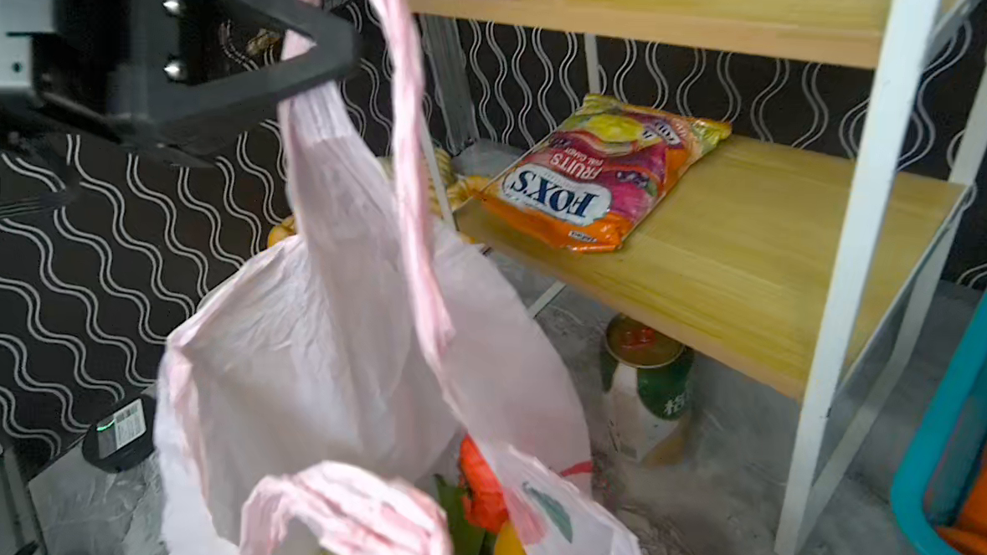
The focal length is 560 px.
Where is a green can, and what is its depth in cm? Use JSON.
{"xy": [644, 357], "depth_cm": 38.4}
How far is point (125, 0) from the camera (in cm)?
19.4
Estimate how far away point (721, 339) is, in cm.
32.1
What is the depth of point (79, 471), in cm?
59.1
